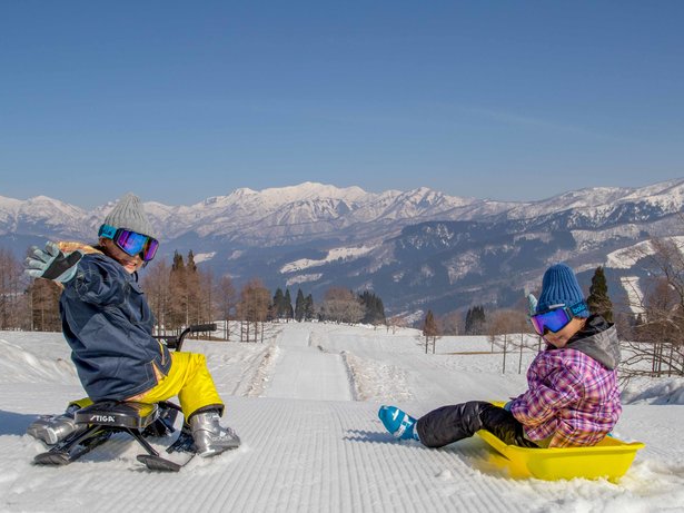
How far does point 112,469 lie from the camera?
412 centimetres

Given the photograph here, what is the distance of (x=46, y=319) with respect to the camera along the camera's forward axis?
62.4m

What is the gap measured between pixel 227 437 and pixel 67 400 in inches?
186

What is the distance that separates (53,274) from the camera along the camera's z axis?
3.43 m

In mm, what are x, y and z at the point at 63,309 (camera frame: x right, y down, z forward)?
(-1930, 371, 4010)

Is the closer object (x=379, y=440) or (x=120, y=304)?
(x=120, y=304)

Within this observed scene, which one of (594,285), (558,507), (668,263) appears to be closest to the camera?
(558,507)

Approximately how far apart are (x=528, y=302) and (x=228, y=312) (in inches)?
3026

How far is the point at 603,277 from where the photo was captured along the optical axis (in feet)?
174

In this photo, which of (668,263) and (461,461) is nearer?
(461,461)

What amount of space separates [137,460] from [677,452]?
4.59 m

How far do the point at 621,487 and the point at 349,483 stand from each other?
1.80 metres

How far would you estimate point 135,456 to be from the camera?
4456mm

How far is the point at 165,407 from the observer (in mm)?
5155

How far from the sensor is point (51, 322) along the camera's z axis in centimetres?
6381

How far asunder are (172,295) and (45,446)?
58.7 meters

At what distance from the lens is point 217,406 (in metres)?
4.57

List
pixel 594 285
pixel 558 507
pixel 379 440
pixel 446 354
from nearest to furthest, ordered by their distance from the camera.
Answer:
pixel 558 507
pixel 379 440
pixel 594 285
pixel 446 354

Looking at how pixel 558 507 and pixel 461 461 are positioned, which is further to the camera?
pixel 461 461

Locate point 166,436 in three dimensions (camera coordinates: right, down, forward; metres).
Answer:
(-1.56, 1.60, 5.14)

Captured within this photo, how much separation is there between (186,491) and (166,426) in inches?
57.5

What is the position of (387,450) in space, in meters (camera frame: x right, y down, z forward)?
(0.40, 1.69, 5.05)

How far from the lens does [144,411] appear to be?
4261mm
